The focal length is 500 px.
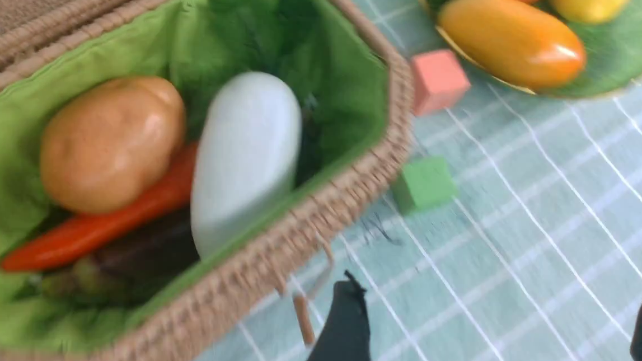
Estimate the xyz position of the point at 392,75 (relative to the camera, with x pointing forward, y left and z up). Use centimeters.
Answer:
(27.4, -3.8, 5.7)

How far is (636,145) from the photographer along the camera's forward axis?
18.59 inches

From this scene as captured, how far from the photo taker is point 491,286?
15.43 inches

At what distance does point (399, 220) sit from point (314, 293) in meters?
0.09

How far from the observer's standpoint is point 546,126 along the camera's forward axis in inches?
18.17

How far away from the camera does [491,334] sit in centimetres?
37.7

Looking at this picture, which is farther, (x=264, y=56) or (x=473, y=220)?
(x=473, y=220)

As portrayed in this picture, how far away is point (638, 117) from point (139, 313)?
0.48m

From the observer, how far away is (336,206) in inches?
9.59

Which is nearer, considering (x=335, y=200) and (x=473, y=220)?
(x=335, y=200)

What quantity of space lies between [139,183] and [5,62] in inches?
3.63

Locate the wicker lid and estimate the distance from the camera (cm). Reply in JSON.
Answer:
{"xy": [4, 18], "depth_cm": 32.0}

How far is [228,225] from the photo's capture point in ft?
0.83

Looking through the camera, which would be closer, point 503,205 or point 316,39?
point 316,39

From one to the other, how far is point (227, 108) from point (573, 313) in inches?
12.17

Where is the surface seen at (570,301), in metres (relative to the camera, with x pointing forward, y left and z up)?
(0.398, -0.194, -0.094)

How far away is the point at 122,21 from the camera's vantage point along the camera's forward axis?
10.48 inches

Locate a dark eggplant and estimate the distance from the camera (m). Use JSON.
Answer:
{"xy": [139, 252], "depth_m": 0.300}

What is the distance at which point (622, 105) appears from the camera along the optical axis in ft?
1.60
